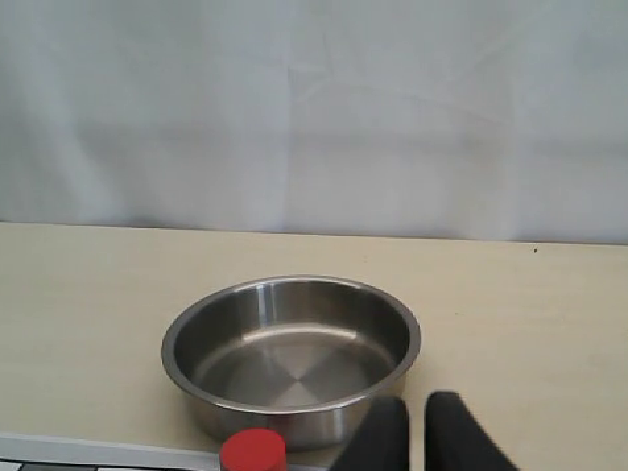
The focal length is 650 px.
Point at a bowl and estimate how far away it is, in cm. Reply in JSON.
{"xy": [292, 354], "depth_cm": 51.2}
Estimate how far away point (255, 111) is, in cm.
66.0
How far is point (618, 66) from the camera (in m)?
0.627
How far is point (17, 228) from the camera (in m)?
0.712
